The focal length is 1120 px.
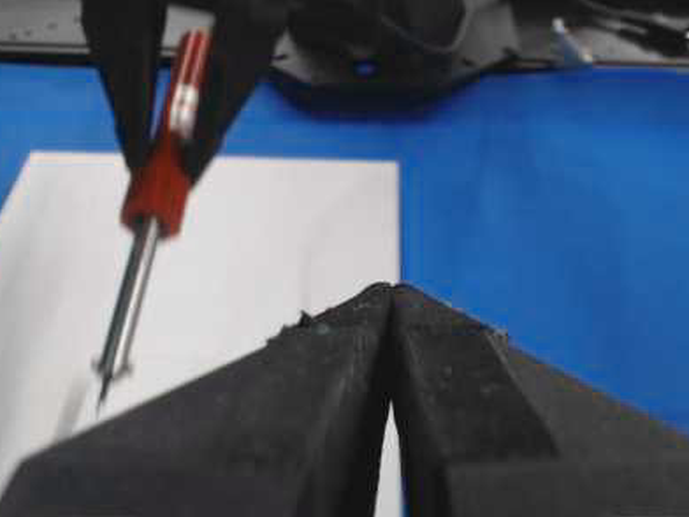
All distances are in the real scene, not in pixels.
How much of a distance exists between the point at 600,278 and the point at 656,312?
0.036m

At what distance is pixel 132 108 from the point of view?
1.341ft

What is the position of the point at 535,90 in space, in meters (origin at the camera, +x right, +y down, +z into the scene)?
(0.126, -0.111, 0.737)

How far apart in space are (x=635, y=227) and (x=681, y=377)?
0.397 ft

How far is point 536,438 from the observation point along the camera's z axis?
0.067 metres

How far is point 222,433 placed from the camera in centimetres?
6.7

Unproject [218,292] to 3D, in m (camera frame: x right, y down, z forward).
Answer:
(-0.062, 0.017, 0.552)

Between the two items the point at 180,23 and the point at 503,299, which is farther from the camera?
the point at 180,23

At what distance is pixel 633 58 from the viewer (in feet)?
2.482

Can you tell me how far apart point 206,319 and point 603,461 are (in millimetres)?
483

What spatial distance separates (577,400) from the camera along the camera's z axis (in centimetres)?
7.5

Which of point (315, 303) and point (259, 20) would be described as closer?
point (259, 20)

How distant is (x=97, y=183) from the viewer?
629mm

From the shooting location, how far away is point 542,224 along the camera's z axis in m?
0.617

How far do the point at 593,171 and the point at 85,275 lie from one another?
30.1 cm

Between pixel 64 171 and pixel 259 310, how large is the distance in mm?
168

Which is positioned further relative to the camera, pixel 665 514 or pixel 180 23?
pixel 180 23

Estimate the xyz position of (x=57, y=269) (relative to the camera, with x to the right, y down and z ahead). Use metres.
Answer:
(-0.144, 0.006, 0.565)

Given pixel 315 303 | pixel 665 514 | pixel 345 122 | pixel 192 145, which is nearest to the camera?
pixel 665 514

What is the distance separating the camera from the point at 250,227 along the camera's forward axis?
59.7 centimetres

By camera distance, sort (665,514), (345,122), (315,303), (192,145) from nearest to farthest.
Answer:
(665,514)
(192,145)
(315,303)
(345,122)

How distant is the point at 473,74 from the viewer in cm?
73.7

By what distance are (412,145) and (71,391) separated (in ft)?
0.912
